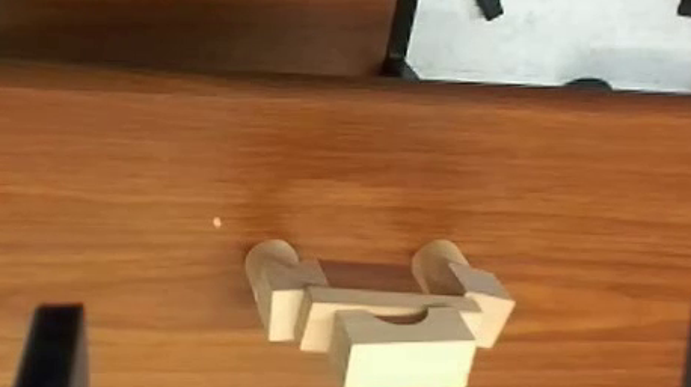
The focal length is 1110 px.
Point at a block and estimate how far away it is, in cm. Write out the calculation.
Position in the image: (408, 363)
Edges: (332, 353), (475, 347)
Apparent size = sqrt((475 - 332)**2 + (353 - 347)**2) = 143 px
Physical size ~ 7.2 cm
Depth = focal length * physical size / apparent size = 1110 * 7.2 / 143 = 55.9 cm
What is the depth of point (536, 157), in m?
0.614
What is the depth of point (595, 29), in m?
1.482
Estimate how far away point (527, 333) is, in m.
0.688
